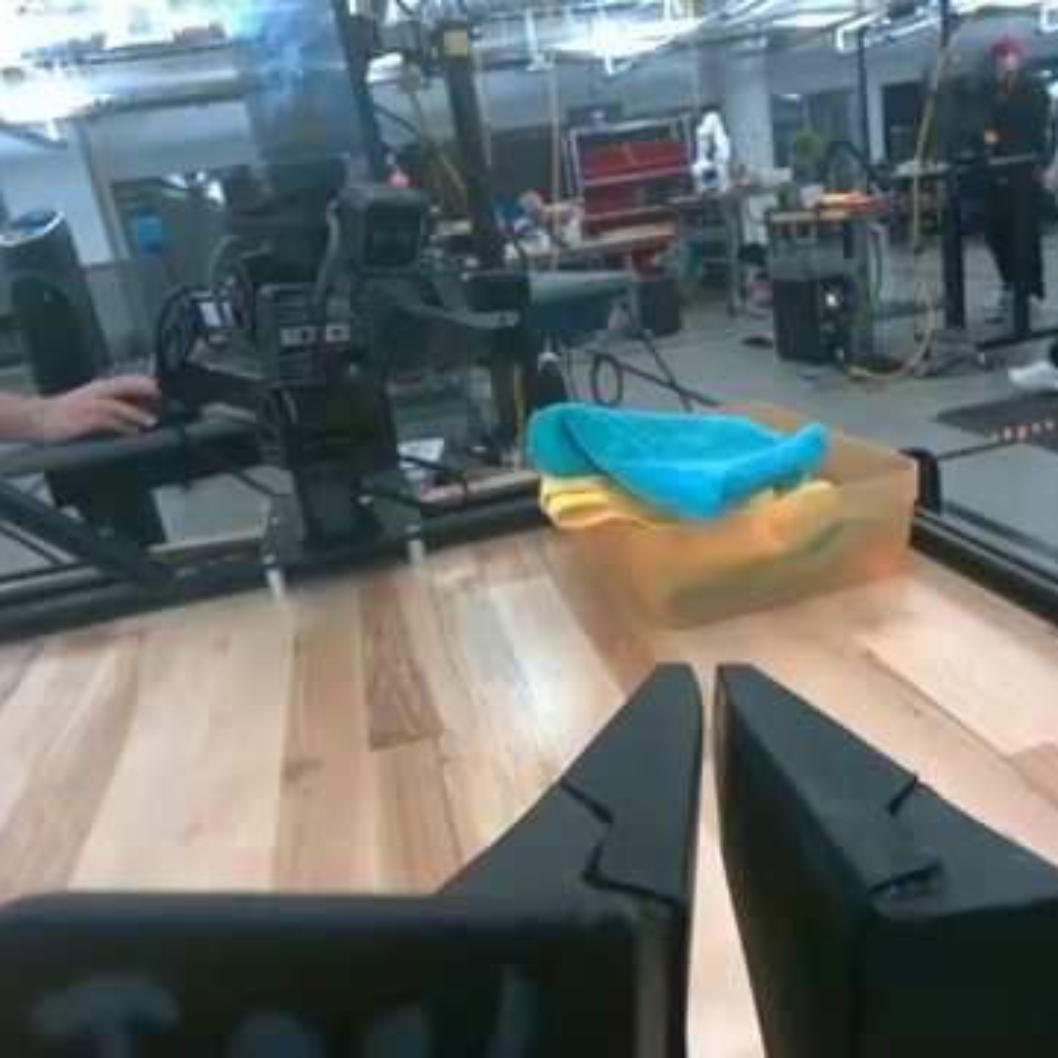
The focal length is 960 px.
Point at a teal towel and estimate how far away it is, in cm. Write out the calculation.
Location: (689, 459)
Edges: (531, 453), (806, 476)
Size in the image = √((806 - 531)² + (476 - 453)²) = 276 px
True size ≈ 17.1 cm
Distance = focal length · true size / size in the image = 960 · 17.1 / 276 = 59.5 cm
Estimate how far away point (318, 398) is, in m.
0.696
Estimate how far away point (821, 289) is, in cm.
466.9
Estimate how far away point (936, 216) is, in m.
4.542
